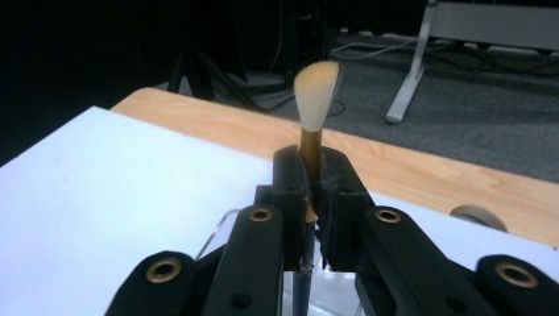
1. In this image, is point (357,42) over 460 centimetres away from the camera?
no
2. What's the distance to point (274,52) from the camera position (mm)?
roughly 1365 millimetres
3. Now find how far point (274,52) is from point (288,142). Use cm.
roughly 109.4 centimetres
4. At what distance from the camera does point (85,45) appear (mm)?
roughly 1026 millimetres
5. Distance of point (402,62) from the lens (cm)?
roughly 164.7 centimetres
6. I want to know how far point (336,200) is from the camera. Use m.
roughly 0.074 metres
